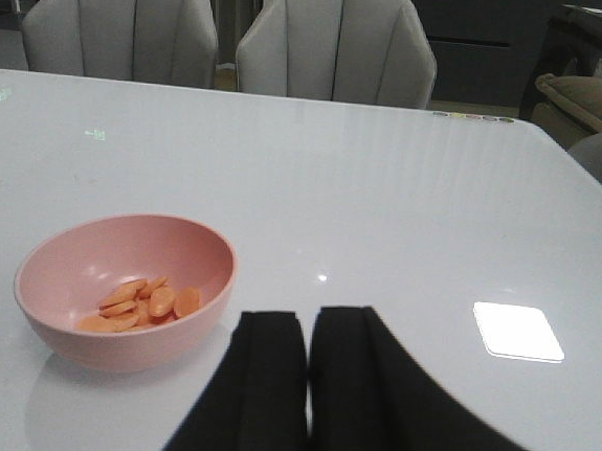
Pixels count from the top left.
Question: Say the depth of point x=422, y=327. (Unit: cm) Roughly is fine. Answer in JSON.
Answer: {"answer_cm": 40}

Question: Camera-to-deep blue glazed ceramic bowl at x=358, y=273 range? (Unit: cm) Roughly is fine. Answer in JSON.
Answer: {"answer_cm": null}

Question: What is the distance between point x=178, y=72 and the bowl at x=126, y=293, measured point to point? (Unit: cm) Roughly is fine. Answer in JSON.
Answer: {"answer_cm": 104}

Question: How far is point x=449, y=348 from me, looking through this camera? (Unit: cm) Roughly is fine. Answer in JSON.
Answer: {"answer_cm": 38}

